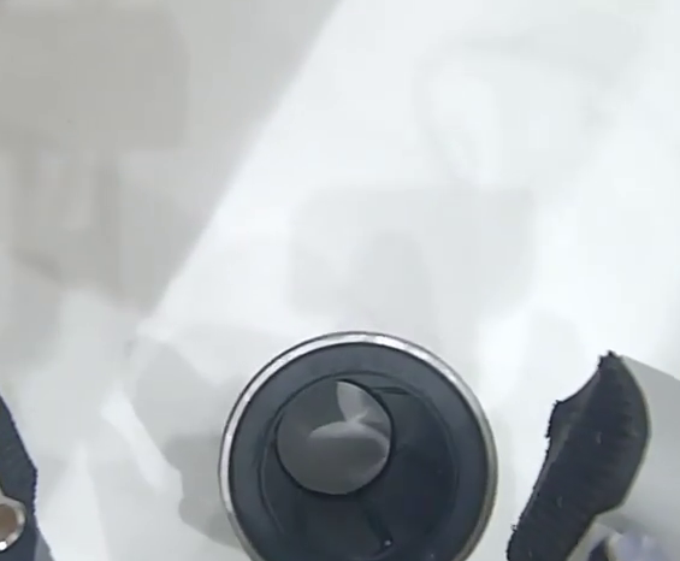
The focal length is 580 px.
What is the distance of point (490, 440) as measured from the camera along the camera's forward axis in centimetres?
10.8

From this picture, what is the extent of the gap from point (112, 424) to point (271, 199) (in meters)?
0.086

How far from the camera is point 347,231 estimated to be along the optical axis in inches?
7.29

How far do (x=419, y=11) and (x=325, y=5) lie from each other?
1.20 inches

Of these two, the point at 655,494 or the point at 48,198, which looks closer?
the point at 655,494

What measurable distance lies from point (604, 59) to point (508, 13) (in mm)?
34

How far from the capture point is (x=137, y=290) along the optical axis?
0.178 m

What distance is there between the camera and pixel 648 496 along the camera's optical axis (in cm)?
7.5

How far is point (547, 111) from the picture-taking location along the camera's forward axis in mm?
196

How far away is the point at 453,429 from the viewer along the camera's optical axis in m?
0.108

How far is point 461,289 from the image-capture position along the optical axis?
18.4cm

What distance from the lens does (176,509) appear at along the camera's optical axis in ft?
0.545

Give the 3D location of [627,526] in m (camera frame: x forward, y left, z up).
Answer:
(0.074, -0.037, -0.032)

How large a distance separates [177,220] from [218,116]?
3.6 cm

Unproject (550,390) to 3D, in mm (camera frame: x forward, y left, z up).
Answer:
(179, -63, -35)

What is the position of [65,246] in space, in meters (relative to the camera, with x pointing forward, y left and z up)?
(0.180, 0.089, 0.011)

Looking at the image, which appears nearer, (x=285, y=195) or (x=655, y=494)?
(x=655, y=494)

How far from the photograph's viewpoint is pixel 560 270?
0.186 metres

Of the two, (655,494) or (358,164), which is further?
(358,164)

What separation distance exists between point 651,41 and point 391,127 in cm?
9.0
